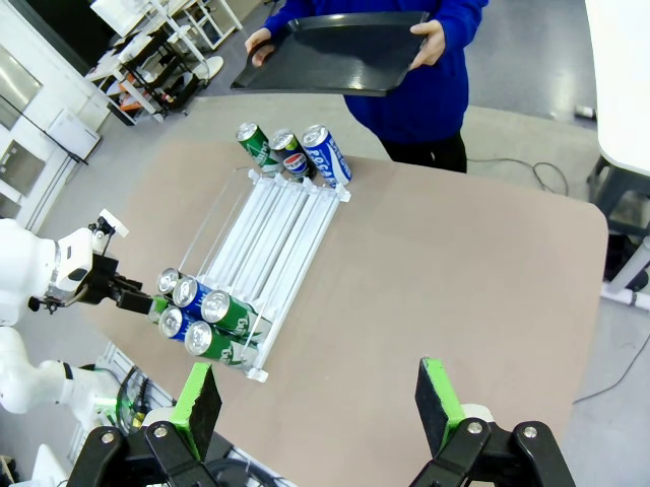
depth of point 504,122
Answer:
165.5 centimeters
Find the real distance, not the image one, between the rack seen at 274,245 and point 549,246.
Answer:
49.3 centimeters
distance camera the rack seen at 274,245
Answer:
70.9 centimeters
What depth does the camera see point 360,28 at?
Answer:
60.1 centimeters
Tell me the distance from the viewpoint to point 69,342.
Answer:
214.7 centimeters
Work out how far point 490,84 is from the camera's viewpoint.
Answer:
178.7 centimeters
